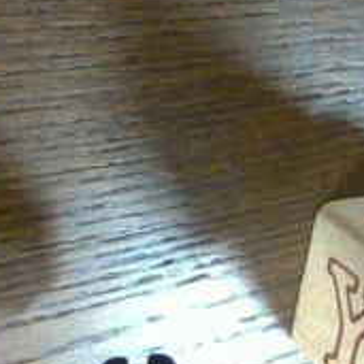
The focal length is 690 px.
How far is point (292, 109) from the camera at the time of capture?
0.362 ft

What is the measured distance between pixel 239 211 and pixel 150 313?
22 mm

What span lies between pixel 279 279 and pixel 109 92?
50 mm

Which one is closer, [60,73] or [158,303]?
[60,73]

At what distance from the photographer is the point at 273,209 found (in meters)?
0.12

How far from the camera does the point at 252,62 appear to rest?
103mm

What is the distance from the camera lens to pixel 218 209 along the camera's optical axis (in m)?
0.11

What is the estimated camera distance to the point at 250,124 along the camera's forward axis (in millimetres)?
108

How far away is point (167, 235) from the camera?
109 millimetres

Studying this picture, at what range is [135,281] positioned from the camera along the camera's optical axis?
11.1 centimetres

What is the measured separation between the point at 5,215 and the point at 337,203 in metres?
0.06

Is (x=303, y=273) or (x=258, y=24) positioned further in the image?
(x=303, y=273)

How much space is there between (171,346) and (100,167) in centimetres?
3.8

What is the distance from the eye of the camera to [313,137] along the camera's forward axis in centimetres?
11.5

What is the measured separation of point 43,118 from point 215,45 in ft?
0.09

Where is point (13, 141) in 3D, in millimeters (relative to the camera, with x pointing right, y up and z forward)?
(-23, 5, 92)

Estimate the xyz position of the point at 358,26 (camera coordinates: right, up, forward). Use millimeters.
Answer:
(28, 24, 109)

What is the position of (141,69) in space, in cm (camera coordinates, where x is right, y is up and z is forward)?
(-0.6, 1.6, 9.6)

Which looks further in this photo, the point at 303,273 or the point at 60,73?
the point at 303,273

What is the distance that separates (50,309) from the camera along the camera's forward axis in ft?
0.35

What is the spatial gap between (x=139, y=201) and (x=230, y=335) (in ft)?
0.12
